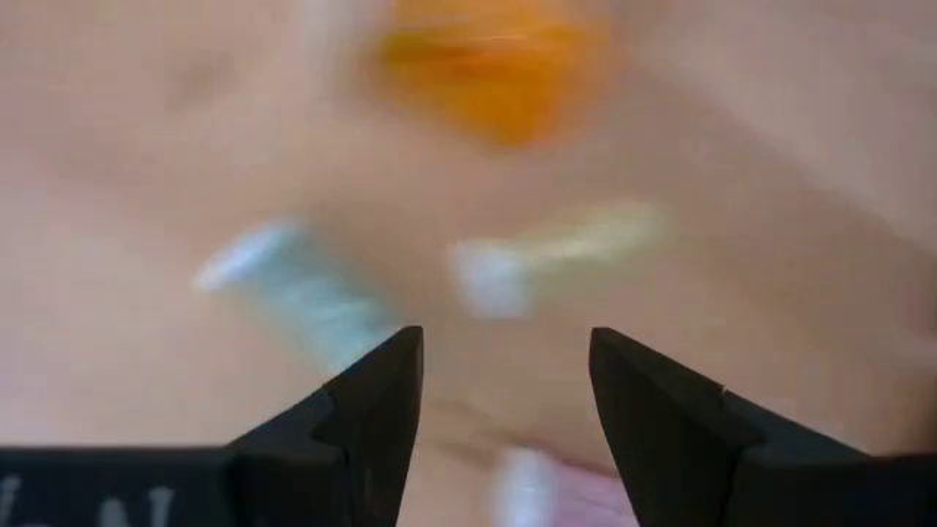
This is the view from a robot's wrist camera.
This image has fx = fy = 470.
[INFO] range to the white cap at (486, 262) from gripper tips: 6.3 cm.
